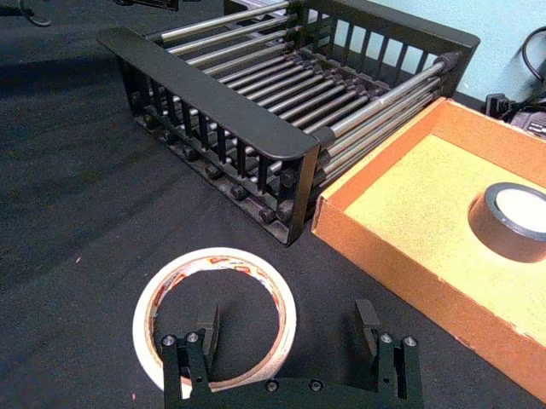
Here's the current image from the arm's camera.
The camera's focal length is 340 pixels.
[request] I'd like the distance from the camera to the spot at (317,239). Answer in a sentence.
[reply] Relative to the camera, the spot at (317,239) sits at a depth of 9.7 inches.
[request] Which sits closer to the camera, the spot at (440,289) or the spot at (275,181), in this frame? Answer in a sentence.
[reply] Looking at the spot at (440,289) and the spot at (275,181), what sits nearer the lens is the spot at (440,289).
[request] How far from the camera would you say the spot at (164,194) is? Answer in a sentence.
[reply] The depth of the spot at (164,194) is 10.6 inches.
[request] Need to know the nearer one: the spot at (153,228) or the spot at (103,293). Answer in a sentence.
[reply] Comparing the spot at (153,228) and the spot at (103,293), the smaller distance from the camera belongs to the spot at (103,293).
[request] How far into the scene is the spot at (68,204), counting from the camera? Answer in a sentence.
[reply] Along the camera's viewing axis, the spot at (68,204) is 10.1 inches out.
[request] Now find how far the spot at (317,239) is from the spot at (275,181). Answer in a sentence.
[reply] As the crow flies, the spot at (275,181) to the spot at (317,239) is 2.2 inches.
[request] Determine the distance from the spot at (164,194) to the spot at (440,289). Answer in a sentence.
[reply] Between the spot at (164,194) and the spot at (440,289), the distance is 8.2 inches.
